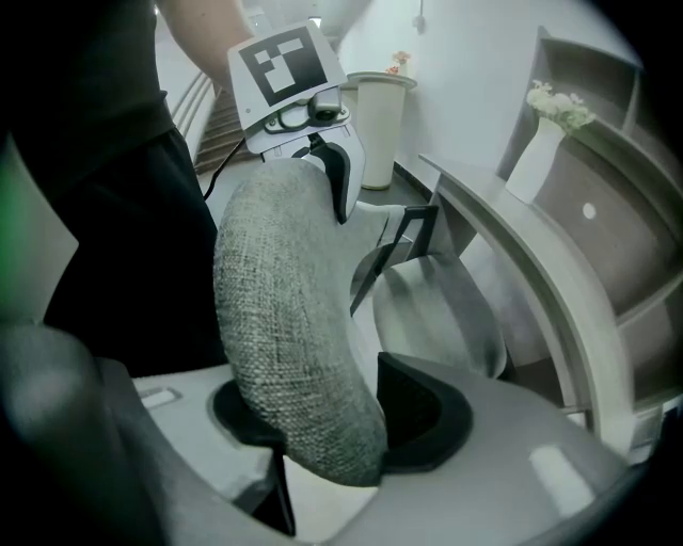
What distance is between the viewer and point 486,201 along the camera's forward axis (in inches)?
9.69

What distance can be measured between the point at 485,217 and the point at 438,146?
92.9 centimetres

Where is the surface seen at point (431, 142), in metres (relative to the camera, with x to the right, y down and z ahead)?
(0.607, -0.894, 0.838)

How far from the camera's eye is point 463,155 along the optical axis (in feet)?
2.115

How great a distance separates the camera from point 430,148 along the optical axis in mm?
870

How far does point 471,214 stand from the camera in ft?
1.054

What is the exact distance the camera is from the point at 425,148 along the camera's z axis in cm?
92.0

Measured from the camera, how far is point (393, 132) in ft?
2.692

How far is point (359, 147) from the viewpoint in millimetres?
149

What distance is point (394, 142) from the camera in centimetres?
88.1

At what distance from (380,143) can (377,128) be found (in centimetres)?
10.0

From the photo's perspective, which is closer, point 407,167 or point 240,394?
point 240,394

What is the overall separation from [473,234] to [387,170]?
0.759 meters

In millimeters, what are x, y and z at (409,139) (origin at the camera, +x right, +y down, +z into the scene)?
(549, -1110, 1051)

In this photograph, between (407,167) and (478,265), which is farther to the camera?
(407,167)

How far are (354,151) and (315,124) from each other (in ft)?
0.170

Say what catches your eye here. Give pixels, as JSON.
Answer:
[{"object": "backrest", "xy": [283, 309]}]

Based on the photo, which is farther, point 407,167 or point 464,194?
point 407,167
